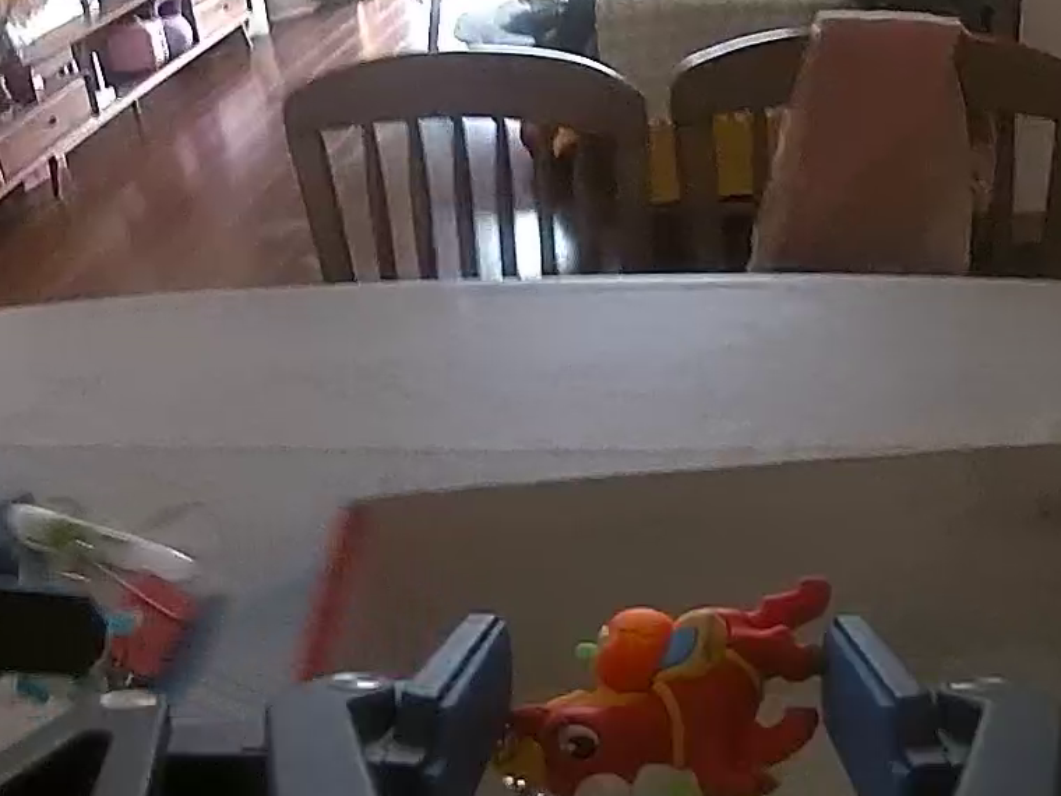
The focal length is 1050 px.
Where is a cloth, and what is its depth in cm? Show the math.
Pixel: (874, 151)
Opposite edges: (781, 140), (970, 145)
Size in the image = √((970 − 781)² + (145 − 140)²) = 189 px
True size ≈ 19.6 cm
Depth = focal length × true size ÷ size in the image = 1050 × 19.6 ÷ 189 = 108.9 cm
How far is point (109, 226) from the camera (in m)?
2.752
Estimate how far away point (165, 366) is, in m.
0.638
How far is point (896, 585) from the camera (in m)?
0.377
